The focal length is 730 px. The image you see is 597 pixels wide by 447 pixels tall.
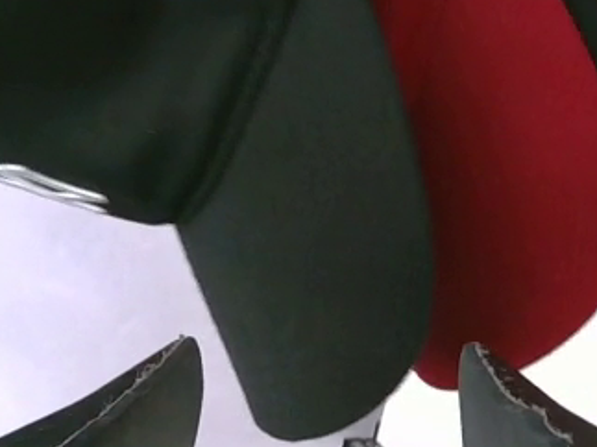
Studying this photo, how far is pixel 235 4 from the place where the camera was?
173 mm

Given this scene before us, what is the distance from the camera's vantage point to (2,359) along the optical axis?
2.479 ft

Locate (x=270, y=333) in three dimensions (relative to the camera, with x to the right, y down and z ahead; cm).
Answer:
(-0.8, 3.1, 20.6)

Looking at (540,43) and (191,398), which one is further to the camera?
(540,43)

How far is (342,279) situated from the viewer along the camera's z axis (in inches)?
7.28

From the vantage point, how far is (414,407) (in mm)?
810

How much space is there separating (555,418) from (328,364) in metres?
0.100

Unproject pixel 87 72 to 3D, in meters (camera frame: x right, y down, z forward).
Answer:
(-0.051, -0.036, 0.183)

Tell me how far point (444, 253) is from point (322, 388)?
0.054 metres

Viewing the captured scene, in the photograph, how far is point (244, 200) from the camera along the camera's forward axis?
0.194 m

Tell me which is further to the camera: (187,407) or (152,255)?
(152,255)

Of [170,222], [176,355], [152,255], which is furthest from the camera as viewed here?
[152,255]

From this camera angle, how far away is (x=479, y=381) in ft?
0.415

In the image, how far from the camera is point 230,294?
0.214 meters

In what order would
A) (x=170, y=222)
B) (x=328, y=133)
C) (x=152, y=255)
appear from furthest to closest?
(x=152, y=255) > (x=170, y=222) > (x=328, y=133)

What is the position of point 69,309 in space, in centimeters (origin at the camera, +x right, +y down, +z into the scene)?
(-23.8, 9.1, 77.2)

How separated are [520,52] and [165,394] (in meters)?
0.123

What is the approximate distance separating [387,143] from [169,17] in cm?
5.9

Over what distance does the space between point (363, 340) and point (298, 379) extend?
2.7 centimetres

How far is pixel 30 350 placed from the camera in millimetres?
763

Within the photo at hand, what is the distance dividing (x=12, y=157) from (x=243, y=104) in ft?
0.205

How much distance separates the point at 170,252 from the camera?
80.4 centimetres

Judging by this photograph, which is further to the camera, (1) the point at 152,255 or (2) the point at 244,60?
(1) the point at 152,255
